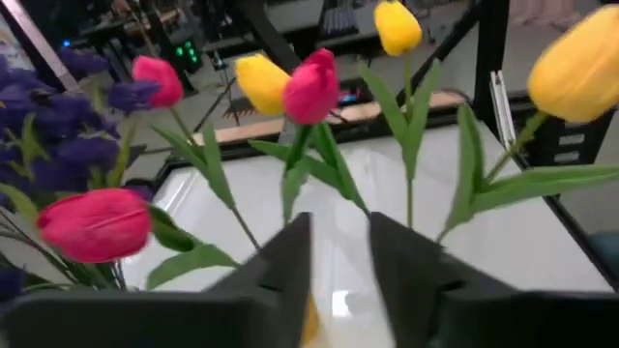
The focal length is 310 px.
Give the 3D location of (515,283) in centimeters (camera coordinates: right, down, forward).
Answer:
(24.2, 12.7, 36.9)

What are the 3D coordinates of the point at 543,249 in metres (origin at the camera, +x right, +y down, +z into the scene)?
(0.292, 0.092, 0.393)

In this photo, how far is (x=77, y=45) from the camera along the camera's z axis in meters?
3.62

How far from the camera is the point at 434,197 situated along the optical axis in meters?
0.51

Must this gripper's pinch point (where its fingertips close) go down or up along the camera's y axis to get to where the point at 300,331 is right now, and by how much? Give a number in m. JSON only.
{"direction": "down", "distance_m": 0.020}

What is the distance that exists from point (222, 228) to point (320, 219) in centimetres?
18.2

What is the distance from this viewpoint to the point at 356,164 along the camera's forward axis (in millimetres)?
628

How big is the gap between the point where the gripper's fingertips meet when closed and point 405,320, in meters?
0.04

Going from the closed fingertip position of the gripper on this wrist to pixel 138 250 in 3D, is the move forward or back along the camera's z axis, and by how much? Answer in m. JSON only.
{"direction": "forward", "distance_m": 0.056}

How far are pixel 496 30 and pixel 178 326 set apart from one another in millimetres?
665

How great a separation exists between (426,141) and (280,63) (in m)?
0.34

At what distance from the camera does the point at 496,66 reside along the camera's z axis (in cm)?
57.7

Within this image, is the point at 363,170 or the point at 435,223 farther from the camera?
the point at 363,170

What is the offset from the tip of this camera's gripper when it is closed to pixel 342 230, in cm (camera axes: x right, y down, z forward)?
(3.9, 6.6, 39.1)

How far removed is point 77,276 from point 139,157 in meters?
3.01

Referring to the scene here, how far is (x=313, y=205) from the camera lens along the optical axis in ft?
1.85

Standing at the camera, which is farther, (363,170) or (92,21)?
(92,21)

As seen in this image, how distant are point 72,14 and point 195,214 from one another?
13.769ft

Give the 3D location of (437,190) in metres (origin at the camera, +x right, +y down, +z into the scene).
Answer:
(0.208, 0.023, 0.518)

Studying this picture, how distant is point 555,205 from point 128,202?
1.709ft

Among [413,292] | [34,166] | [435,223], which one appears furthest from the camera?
[435,223]

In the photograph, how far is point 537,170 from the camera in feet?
0.60

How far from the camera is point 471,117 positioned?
7.52 inches

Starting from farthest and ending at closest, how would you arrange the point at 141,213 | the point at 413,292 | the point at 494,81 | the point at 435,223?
the point at 494,81 → the point at 435,223 → the point at 141,213 → the point at 413,292

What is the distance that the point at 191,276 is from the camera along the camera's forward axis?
1.625 feet

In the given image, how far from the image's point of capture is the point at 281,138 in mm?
746

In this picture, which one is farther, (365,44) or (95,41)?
(95,41)
